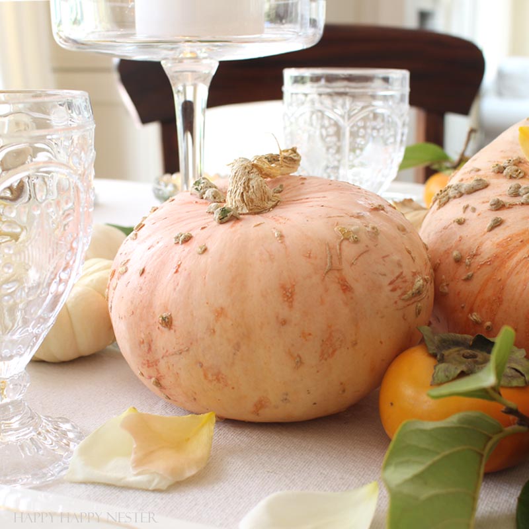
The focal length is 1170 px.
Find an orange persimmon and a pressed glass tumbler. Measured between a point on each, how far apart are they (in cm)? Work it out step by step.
Orange persimmon: pixel (434, 186), depth: about 86.6 cm
Pressed glass tumbler: pixel (348, 122), depth: about 87.0 cm
Gap across the image: about 7.9 cm
Depth gap = 87.0 - 86.6 = 0.4 cm
Straight-line distance = sqrt(gap across the image^2 + depth gap^2) = sqrt(7.9^2 + 0.4^2) = 7.9 cm
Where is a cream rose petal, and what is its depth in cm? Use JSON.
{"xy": [155, 442], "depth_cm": 55.0}
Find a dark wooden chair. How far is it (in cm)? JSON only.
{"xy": [337, 48], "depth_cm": 143.1}
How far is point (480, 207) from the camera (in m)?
0.606
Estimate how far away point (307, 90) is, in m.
0.853
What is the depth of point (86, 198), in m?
0.564
